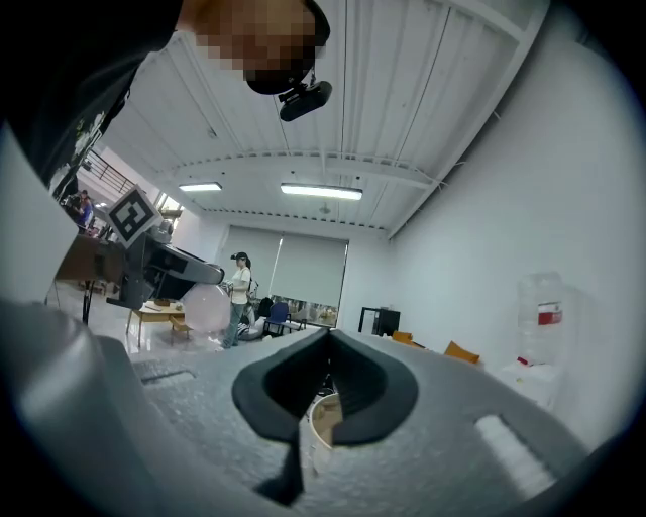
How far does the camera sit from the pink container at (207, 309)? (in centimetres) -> 19.5cm
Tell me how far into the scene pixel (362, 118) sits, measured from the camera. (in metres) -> 1.347m
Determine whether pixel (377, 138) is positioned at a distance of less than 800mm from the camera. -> no
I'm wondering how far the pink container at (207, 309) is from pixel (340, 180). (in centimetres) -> 264.8cm
